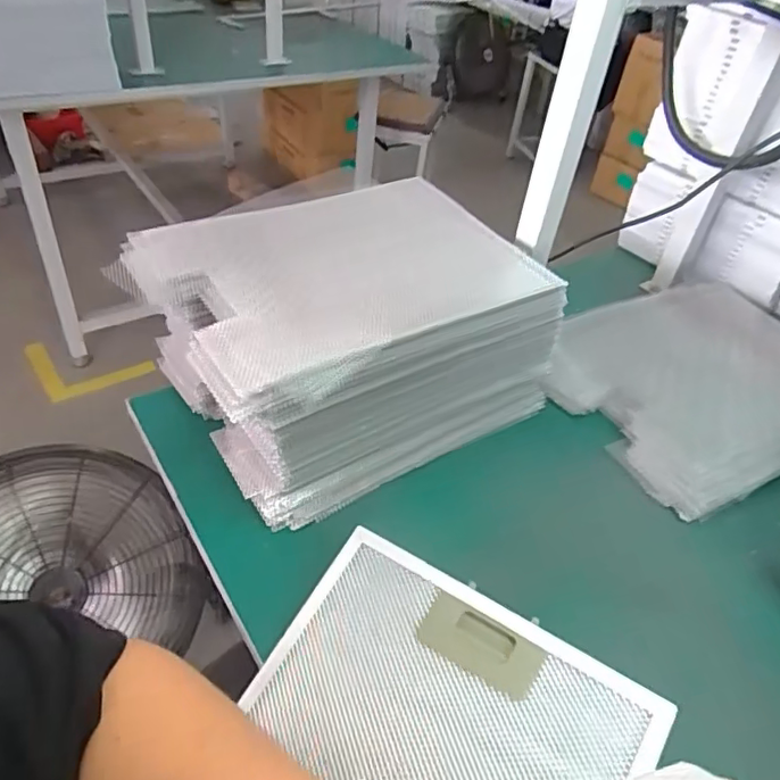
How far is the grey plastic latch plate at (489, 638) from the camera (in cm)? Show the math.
Edges: (426, 614), (535, 679)
True size ~ 9.2 cm
Apparent size = sqrt((535 - 426)**2 + (679 - 614)**2) = 127 px
Focal length ~ 630 px
Depth = focal length * true size / apparent size = 630 * 9.2 / 127 = 45.6 cm
